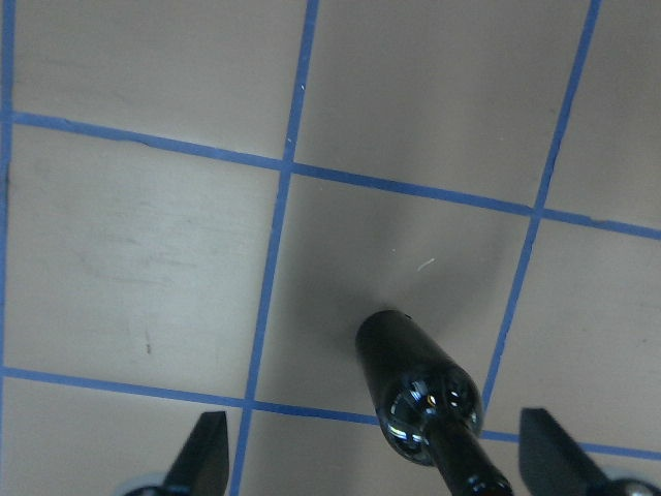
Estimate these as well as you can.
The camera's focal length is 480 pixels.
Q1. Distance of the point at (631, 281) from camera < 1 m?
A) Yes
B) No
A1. A)

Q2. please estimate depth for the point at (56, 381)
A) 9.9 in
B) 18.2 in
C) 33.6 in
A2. B)

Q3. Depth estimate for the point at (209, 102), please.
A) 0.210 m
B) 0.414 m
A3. B)

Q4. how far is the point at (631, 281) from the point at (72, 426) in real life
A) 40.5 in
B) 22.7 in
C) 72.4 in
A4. B)

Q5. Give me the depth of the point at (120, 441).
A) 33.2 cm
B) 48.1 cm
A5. B)

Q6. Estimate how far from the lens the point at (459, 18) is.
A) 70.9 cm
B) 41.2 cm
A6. B)

